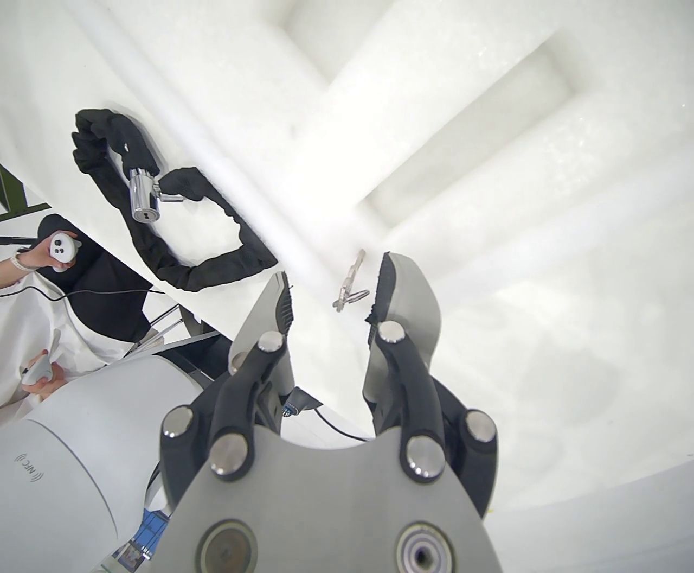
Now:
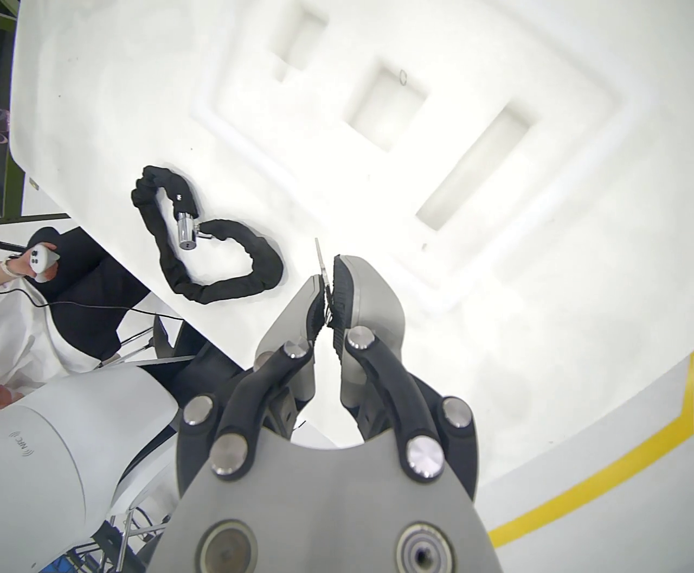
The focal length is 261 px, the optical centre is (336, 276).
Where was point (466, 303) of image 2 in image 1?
[600, 268]
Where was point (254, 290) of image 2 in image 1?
[249, 269]
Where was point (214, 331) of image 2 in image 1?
[219, 319]
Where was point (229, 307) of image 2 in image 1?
[228, 291]
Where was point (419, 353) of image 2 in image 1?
[504, 346]
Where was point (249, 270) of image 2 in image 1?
[238, 242]
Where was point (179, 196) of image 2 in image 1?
[126, 146]
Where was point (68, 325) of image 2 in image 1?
[89, 314]
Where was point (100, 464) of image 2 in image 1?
[121, 474]
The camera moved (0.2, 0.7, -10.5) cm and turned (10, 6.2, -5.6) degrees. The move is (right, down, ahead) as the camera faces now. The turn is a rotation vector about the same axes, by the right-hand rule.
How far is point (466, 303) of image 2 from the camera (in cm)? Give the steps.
In image 1: (600, 268)
Lens distortion: too large to triangulate
Estimated depth ≈ 24.8 cm
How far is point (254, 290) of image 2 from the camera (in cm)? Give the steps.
In image 1: (249, 269)
Lens distortion: small
Without the rotation = (249, 269) rotated by (-10, -6.2, 5.6) degrees = (214, 305)
Parallax in x = 214 - 254 = -40 px
Pixels from centre = 214 - 336 = -122 px
Depth = (focal length × move right - pixels from centre × move ahead) / parallax = (261 × 0.2 - (-122) × (-10.5)) / (-40) = (52.2 - 1281) / (-40) = -1228.8 / (-40) = 30.7 cm
